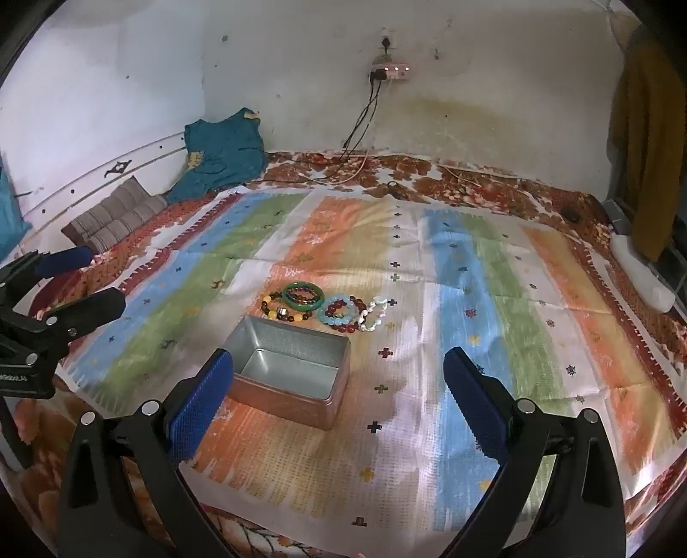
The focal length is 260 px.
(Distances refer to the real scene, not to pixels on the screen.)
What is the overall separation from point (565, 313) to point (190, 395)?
0.62m

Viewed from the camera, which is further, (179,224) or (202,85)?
(202,85)

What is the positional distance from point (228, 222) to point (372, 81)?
797 millimetres

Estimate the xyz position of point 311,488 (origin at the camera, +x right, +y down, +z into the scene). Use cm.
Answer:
(-3.1, 20.7, 20.2)

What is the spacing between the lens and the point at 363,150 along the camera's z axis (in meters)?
1.07

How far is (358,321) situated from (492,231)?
0.53 meters

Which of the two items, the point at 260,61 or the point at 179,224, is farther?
the point at 260,61

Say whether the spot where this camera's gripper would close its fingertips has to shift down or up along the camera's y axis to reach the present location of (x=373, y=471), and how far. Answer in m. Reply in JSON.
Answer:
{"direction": "down", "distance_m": 0.157}

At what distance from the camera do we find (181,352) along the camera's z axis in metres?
0.33

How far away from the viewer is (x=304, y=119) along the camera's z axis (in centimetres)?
104.7

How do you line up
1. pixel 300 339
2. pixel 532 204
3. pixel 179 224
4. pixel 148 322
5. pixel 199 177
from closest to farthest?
1. pixel 300 339
2. pixel 148 322
3. pixel 179 224
4. pixel 532 204
5. pixel 199 177

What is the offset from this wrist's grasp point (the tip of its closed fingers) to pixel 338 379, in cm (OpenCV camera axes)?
(-0.6, 6.6, 13.2)

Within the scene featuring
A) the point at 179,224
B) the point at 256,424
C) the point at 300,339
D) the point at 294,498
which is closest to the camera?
the point at 294,498

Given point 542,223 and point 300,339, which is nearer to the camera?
point 300,339

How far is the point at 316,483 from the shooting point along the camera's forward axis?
0.677ft

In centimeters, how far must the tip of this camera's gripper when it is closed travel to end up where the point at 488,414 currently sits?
7.7

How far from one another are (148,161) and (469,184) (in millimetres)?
1355

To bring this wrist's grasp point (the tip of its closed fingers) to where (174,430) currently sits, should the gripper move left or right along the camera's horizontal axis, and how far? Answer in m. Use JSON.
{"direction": "left", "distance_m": 0.052}

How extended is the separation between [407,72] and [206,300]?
1.08 m

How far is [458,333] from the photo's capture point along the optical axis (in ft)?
1.27

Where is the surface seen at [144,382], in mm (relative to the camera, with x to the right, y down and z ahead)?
(-286, 146, 277)

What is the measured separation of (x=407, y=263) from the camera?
528 millimetres

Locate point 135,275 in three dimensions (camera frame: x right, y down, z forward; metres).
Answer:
(-0.493, -0.012, 0.482)

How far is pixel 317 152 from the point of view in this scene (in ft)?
3.64

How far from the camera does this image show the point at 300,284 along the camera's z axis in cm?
47.5

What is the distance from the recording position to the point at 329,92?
3.096 ft

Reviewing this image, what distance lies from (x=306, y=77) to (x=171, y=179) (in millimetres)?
772
